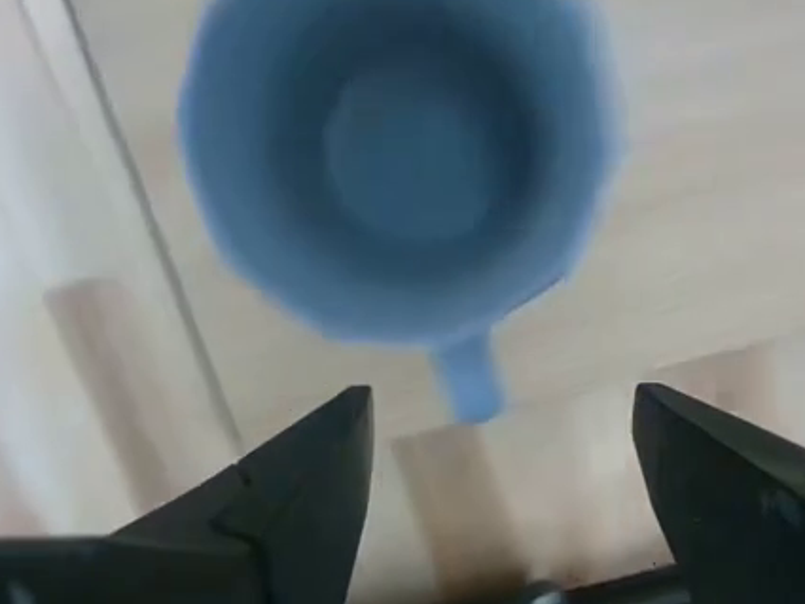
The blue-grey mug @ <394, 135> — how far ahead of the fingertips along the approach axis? ~12.5 centimetres.
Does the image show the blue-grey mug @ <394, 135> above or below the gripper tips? Above.
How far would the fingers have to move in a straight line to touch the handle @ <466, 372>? ~3.9 centimetres.
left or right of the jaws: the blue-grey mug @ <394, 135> Left.
